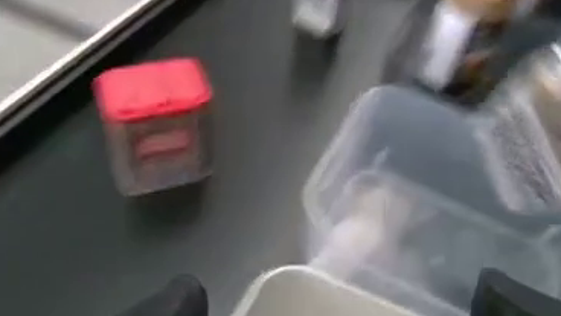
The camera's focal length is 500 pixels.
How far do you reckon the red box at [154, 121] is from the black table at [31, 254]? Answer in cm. 12.4
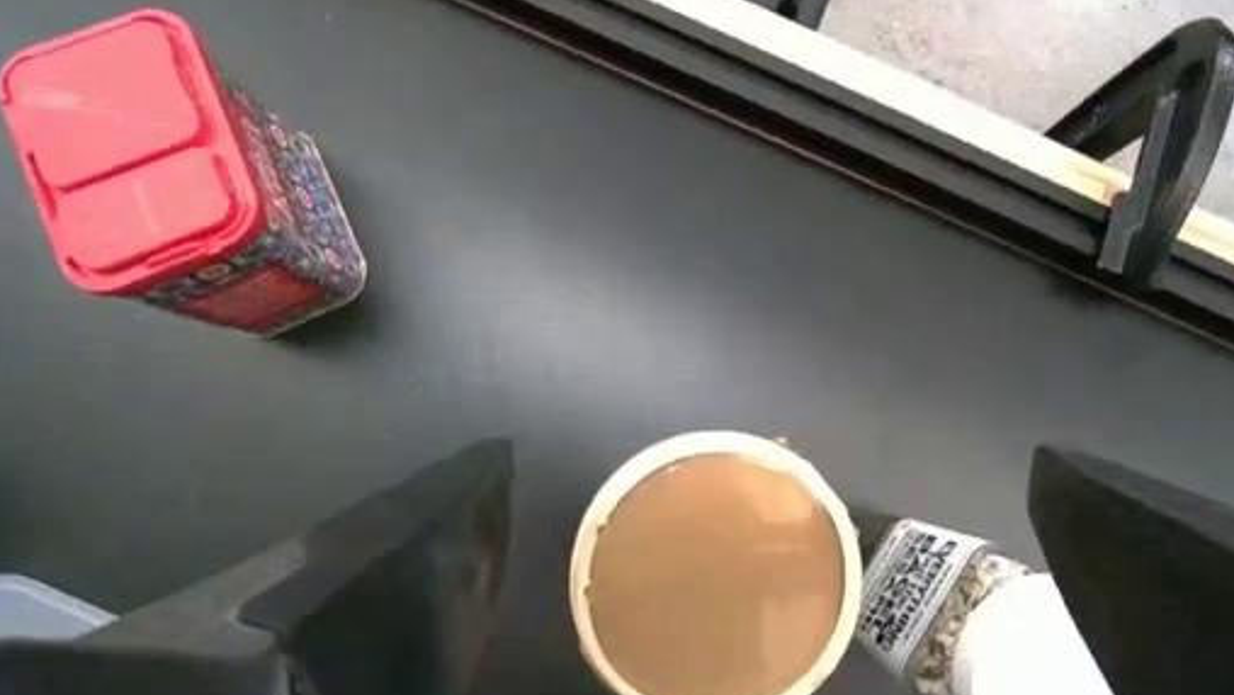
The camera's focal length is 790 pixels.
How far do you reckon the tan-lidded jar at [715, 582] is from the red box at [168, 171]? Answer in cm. 16.2
